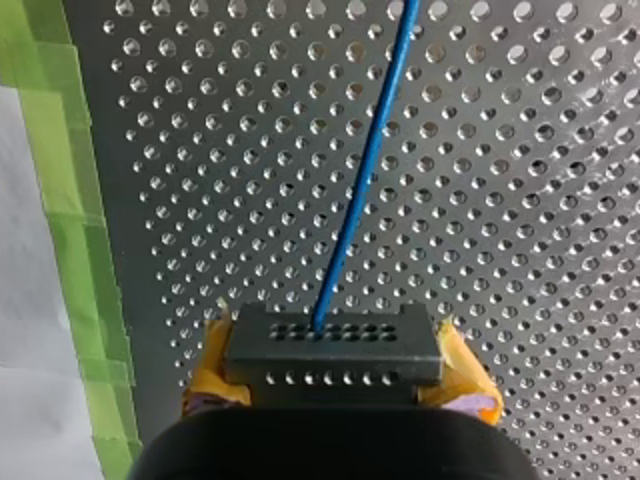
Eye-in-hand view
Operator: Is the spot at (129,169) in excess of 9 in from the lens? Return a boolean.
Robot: true
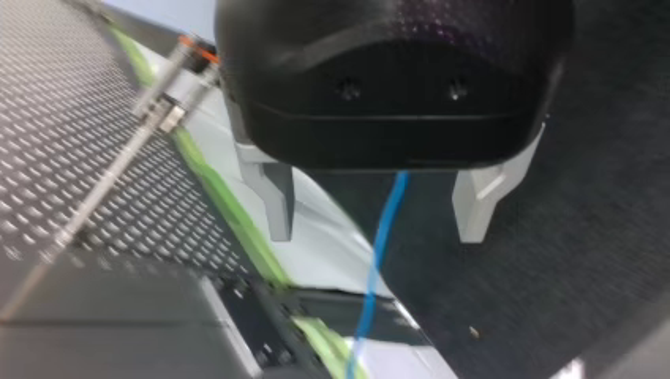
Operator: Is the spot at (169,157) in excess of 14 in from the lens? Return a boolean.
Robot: true
